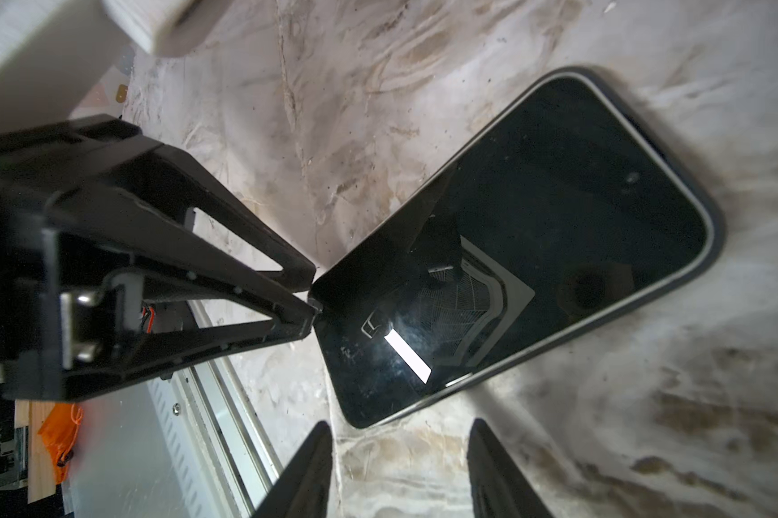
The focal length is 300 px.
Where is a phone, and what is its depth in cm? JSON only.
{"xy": [563, 222], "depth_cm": 10.4}
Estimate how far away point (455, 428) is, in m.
0.127
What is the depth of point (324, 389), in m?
0.173
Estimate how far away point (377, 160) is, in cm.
15.7
